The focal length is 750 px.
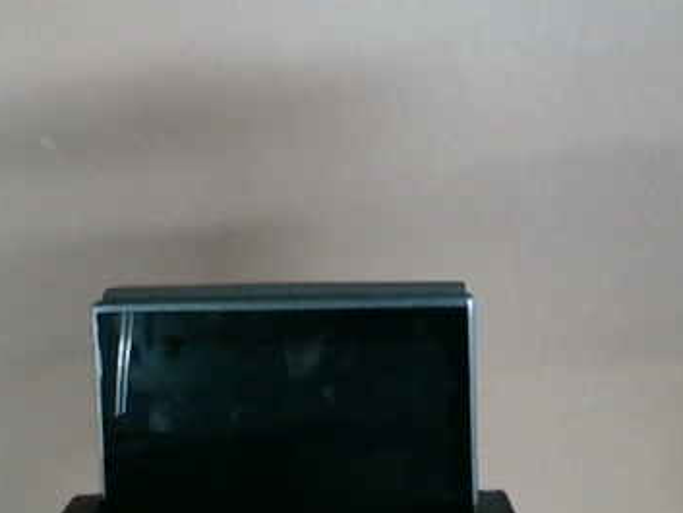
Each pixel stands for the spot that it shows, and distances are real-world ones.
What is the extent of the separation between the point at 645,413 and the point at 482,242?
0.100m

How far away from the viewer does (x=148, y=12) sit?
25.5cm

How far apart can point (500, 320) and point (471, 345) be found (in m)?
0.152

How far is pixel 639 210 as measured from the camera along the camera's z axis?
27.9 centimetres

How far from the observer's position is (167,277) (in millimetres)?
282

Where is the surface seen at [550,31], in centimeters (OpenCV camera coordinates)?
(7.3, -7.9, 26.0)

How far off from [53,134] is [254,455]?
0.171 metres

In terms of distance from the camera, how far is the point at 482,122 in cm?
26.9

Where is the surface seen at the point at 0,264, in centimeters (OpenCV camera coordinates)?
(-12.7, 0.3, 27.9)

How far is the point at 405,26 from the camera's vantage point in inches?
10.19

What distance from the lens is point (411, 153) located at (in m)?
0.271

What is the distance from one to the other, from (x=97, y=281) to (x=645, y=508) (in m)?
0.241

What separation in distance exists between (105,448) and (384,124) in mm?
162

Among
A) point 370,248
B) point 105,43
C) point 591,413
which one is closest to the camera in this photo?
point 105,43

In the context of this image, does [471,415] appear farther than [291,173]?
No

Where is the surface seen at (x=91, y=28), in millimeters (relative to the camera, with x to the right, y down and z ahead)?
(-86, -79, 256)

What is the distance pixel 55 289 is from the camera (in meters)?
0.282

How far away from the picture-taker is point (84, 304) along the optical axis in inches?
11.21

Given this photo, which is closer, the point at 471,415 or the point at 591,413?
the point at 471,415

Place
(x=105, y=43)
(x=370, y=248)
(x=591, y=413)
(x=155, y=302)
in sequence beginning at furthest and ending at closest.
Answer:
(x=591, y=413)
(x=370, y=248)
(x=105, y=43)
(x=155, y=302)

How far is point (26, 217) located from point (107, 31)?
0.245 ft

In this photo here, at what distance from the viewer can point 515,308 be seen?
0.289 metres

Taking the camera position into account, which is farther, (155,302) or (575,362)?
(575,362)
